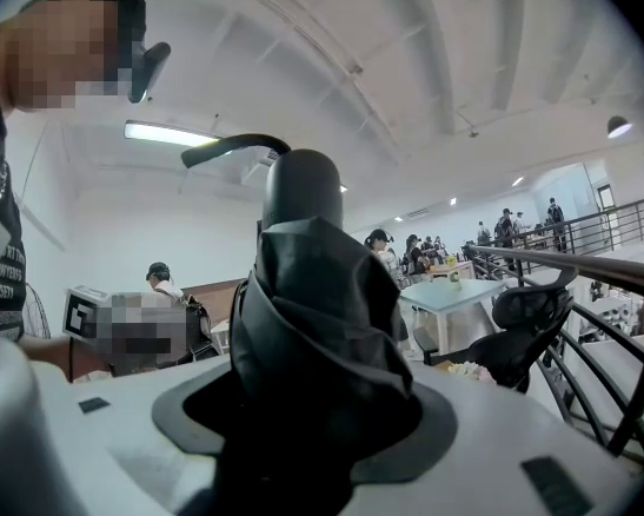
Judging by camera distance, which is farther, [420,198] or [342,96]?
[420,198]

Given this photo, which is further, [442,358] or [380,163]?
[380,163]

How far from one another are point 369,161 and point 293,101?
232.4 centimetres

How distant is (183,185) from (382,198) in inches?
166.56

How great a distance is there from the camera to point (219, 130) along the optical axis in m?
1.797

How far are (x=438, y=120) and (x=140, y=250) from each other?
554.7cm

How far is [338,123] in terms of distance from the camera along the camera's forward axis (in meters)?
2.419

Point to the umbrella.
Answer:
[317, 310]

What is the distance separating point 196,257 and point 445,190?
5034mm

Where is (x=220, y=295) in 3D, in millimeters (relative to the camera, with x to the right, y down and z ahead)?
(-1736, 643, 2743)

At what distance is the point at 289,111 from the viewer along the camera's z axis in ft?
6.444

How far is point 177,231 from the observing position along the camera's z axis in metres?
2.209

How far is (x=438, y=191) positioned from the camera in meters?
3.500

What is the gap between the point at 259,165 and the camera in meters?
2.067

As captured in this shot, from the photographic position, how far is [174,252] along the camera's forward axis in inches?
85.04

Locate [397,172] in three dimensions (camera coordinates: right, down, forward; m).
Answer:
(1.828, -2.035, 3.915)

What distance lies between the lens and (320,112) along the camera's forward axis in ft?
7.006

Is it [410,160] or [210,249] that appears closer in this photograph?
[210,249]
